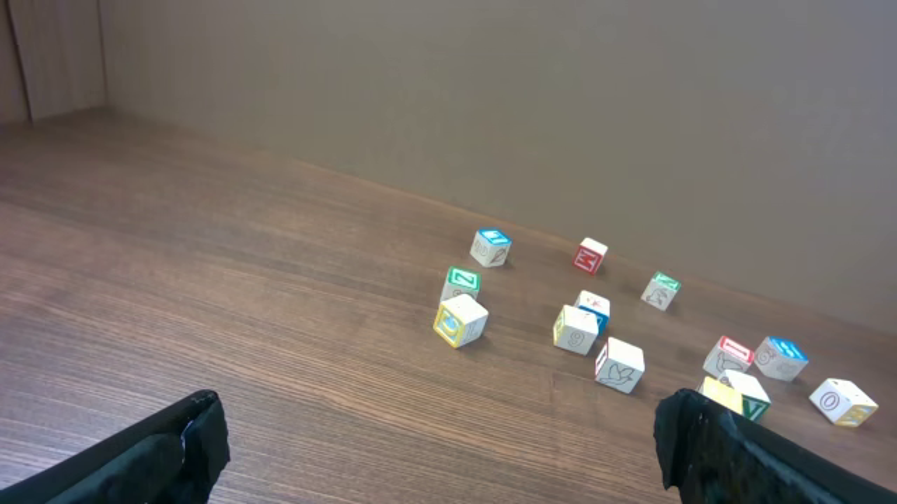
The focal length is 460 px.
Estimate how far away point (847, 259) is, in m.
0.597
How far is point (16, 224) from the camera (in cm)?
37.1
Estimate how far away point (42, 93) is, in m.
0.549
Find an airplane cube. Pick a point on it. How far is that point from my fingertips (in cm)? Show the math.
Where the fingertips would meet: at (446, 414), depth ~ 9.5 cm
Airplane cube: at (621, 357), depth ~ 37.5 cm
Ahead = object depth - fingertip depth = 37.5 - 9.5 = 28.0 cm
Right of the fingertips ~ 14.2 cm
Down from the fingertips ~ 5.3 cm
Total distance = sqrt(ahead**2 + right**2 + down**2) = sqrt(28.0**2 + 14.2**2 + 5.3**2) = 31.8 cm
